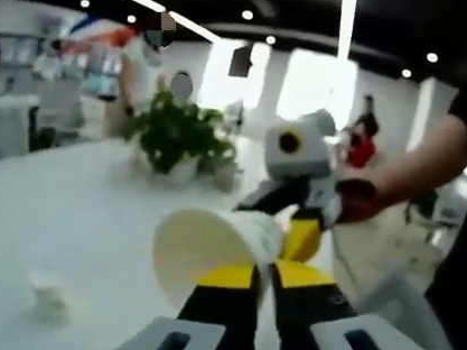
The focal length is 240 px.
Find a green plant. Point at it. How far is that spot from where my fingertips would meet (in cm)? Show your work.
Where the fingertips would meet: at (255, 252), depth ~ 12.4 cm
Green plant: at (174, 131), depth ~ 69.6 cm
Forward = object depth - fingertip depth = 69.6 - 12.4 = 57.2 cm
Right of the fingertips ~ -26.3 cm
Down from the fingertips ~ -13.9 cm
Distance = sqrt(forward**2 + right**2 + down**2) = sqrt(57.2**2 + (-26.3)**2 + (-13.9)**2) = 64.5 cm
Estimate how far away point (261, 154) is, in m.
1.603
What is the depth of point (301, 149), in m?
0.259
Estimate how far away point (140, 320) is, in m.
0.279
